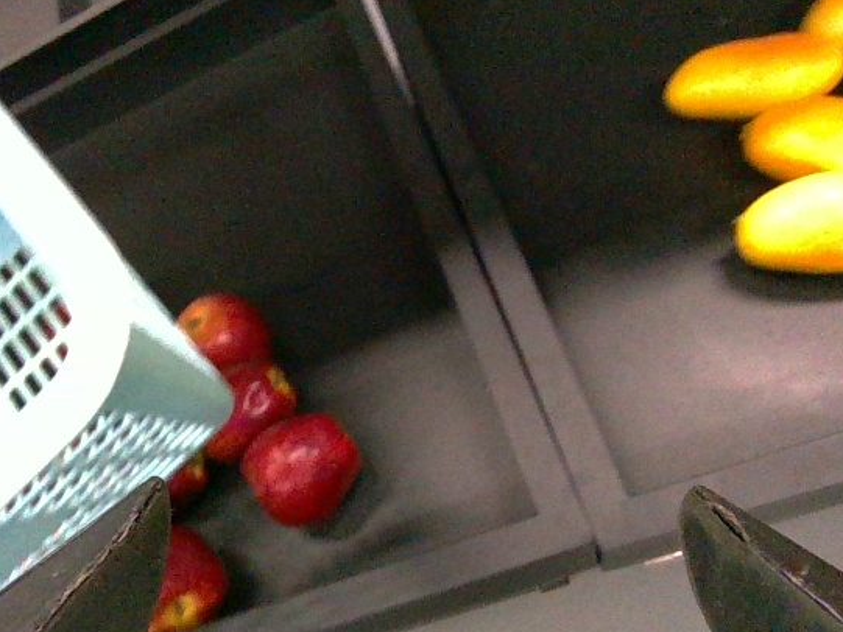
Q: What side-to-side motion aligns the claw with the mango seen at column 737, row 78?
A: 23.4 cm right, more or less.
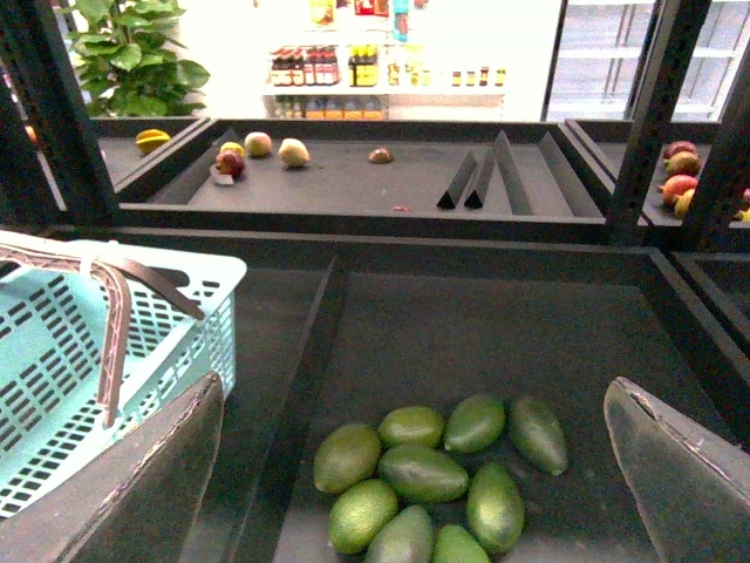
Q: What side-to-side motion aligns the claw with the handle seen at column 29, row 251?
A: 30.9 cm left, more or less.
